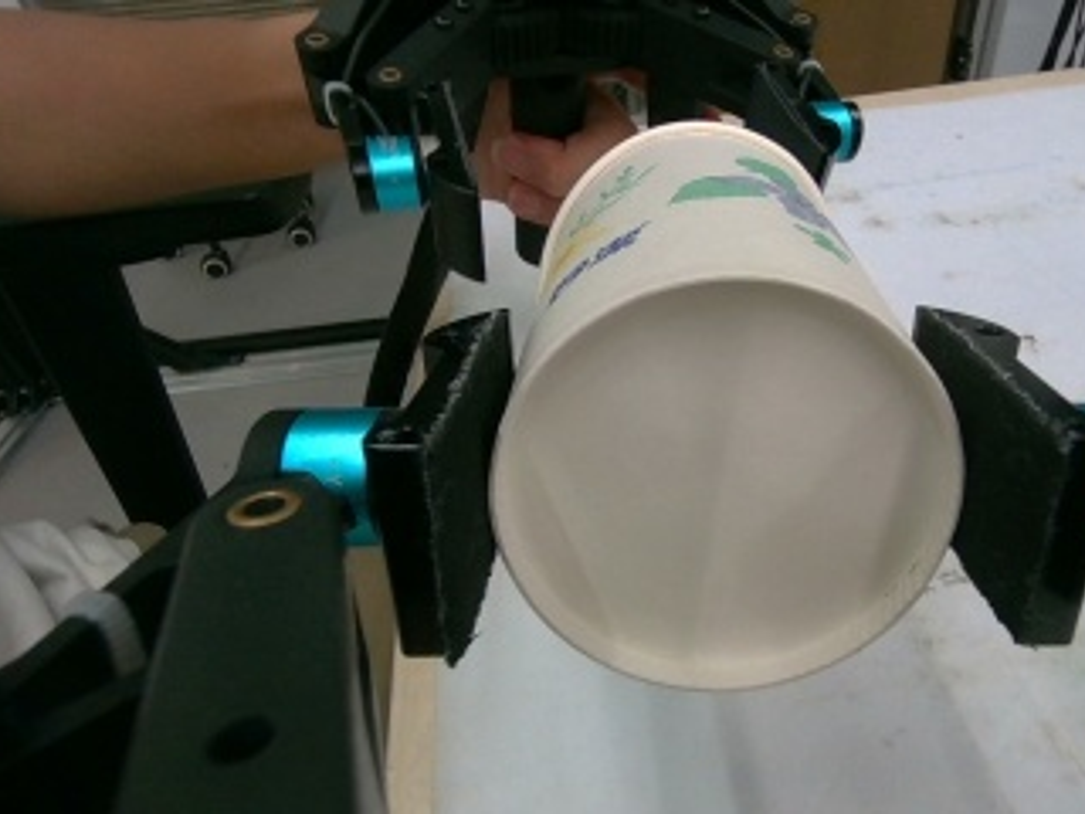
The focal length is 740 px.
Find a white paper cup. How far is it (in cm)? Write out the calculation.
Position in the image: (727, 486)
Endpoints: (502, 546), (884, 306)
Apparent span = √((884 - 502)² + (546 - 306)²) = 451 px
True span ≈ 5.0 cm
Distance from the camera = focal length × true span / apparent span = 740 × 5.0 / 451 = 8.2 cm
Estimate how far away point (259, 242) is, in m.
1.867
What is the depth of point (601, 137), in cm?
23.9
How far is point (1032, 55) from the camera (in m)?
1.863
